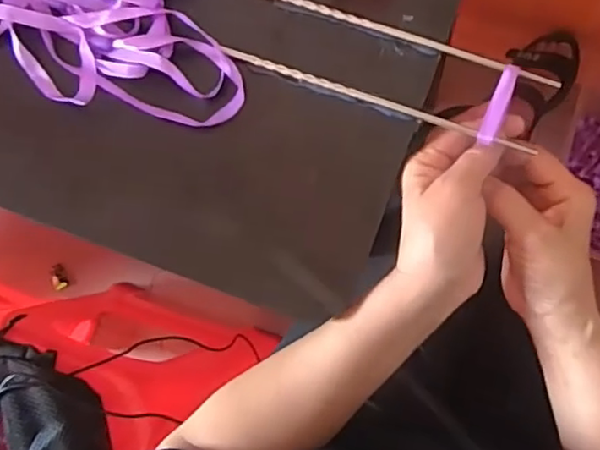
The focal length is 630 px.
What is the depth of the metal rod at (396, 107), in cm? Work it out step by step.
Edges: (223, 52), (534, 153)
Real size: about 21.7 cm
Apparent size = sqrt((534 - 223)^2 + (153 - 52)^2) = 327 px
Depth = focal length * real size / apparent size = 630 * 21.7 / 327 = 41.8 cm
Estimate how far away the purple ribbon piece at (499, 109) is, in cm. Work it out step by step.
Edges: (512, 64), (484, 144)
Real size: about 5.4 cm
Apparent size = sqrt((512 - 484)^2 + (144 - 64)^2) = 85 px
Depth = focal length * real size / apparent size = 630 * 5.4 / 85 = 40.0 cm
